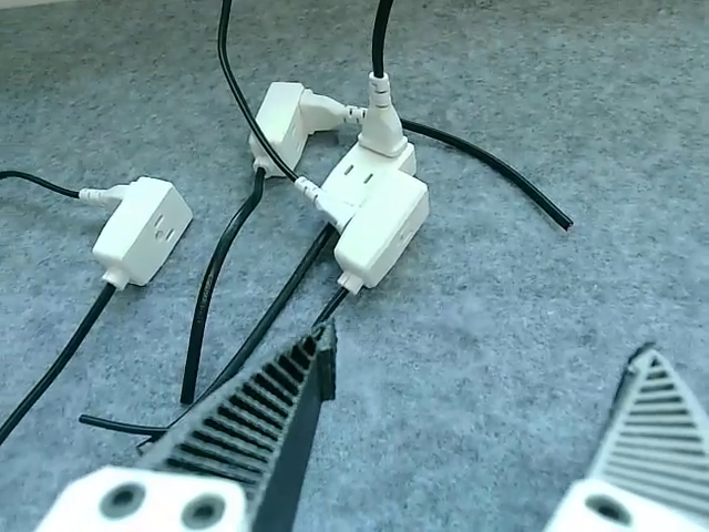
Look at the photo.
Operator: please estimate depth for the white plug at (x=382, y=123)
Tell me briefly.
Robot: It's about 0.233 m away.
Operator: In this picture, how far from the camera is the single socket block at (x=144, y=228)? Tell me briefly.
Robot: Maybe 0.235 m.
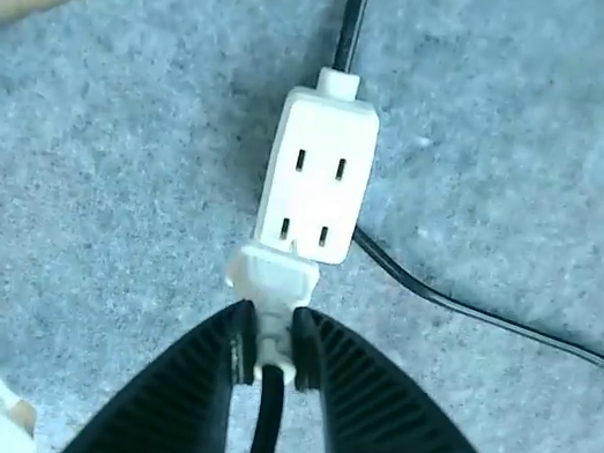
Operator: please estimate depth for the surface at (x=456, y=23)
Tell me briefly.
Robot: It's about 0.147 m away.
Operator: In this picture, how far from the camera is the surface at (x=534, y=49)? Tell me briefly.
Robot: Maybe 0.148 m.
